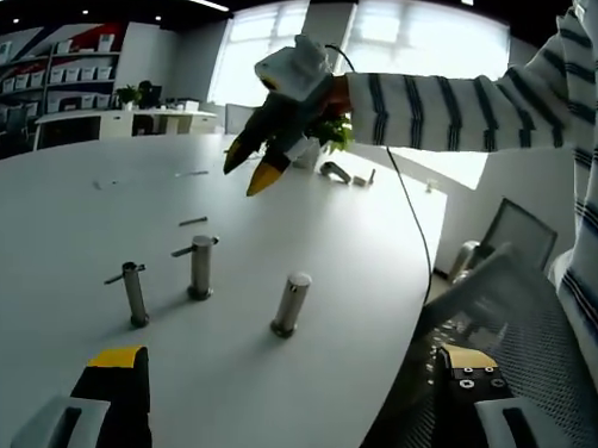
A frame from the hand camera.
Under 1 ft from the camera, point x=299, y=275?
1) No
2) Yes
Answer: 2) Yes
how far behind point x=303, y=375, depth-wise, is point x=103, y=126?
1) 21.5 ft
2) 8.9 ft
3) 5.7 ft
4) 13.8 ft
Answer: 3) 5.7 ft
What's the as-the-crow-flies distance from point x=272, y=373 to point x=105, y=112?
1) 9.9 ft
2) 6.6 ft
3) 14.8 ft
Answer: 1) 9.9 ft
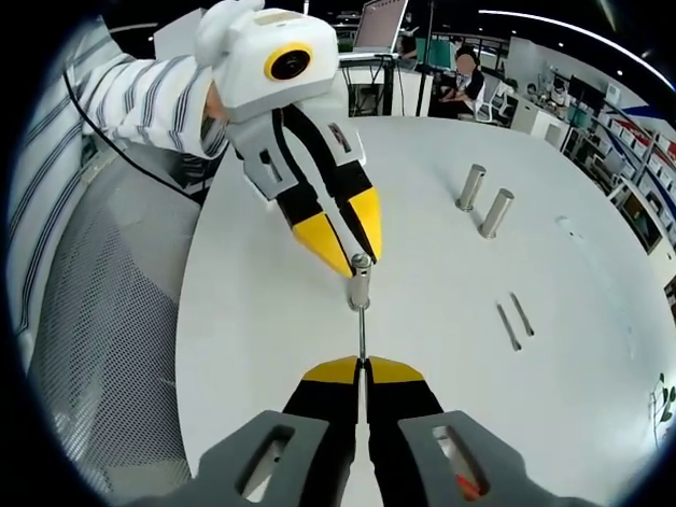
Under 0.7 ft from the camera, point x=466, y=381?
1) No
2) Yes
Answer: 2) Yes
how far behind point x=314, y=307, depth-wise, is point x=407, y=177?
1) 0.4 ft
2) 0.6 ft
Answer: 1) 0.4 ft
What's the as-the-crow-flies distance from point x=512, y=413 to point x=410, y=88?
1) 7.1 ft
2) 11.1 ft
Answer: 1) 7.1 ft
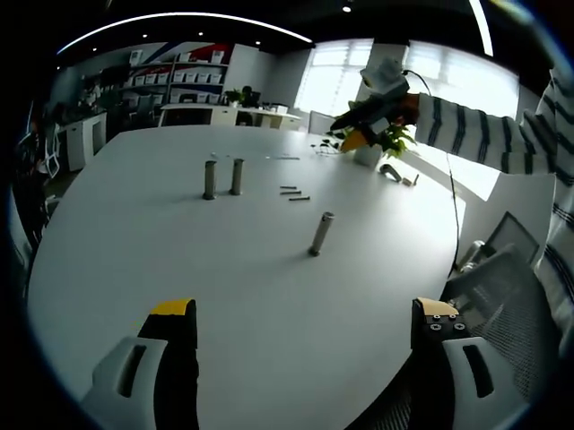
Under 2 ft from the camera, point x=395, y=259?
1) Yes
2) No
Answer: 1) Yes
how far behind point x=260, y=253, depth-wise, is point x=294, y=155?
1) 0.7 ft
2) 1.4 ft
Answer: 2) 1.4 ft
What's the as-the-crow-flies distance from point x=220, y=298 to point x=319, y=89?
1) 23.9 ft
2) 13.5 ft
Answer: 2) 13.5 ft
